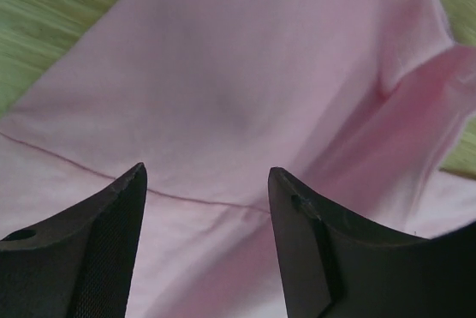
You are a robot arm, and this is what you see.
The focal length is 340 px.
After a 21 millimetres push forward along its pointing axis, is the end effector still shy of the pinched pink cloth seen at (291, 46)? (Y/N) Y
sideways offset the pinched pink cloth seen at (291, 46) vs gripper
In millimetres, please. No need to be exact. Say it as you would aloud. thirty-eight millimetres to the right
